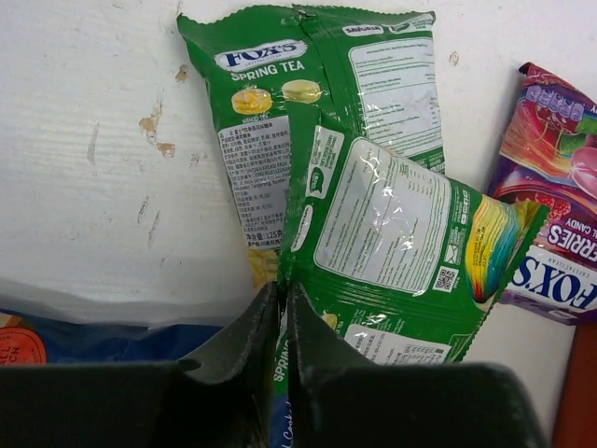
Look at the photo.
- For this image, determine the depth of the blue packet at pixel (103, 341).
(a) 6.4 inches (b) 3.9 inches (c) 10.5 inches (d) 2.4 inches
- a
- For this image, determine the depth of the green snack packet at pixel (401, 233).
(a) 6.2 inches (b) 11.4 inches (c) 21.0 inches
- a
- For this image, determine the depth of the purple candy packet at pixel (560, 215).
(a) 4.0 inches (b) 18.8 inches (c) 8.7 inches
- c
- For this image, determine the depth of the spot at pixel (72, 253).
(a) 4.4 inches (b) 1.8 inches (c) 6.8 inches (d) 2.8 inches
- c
- For this image, determine the depth of the spot at pixel (260, 279).
(a) 14.4 inches (b) 1.9 inches (c) 7.3 inches (d) 3.7 inches
- c
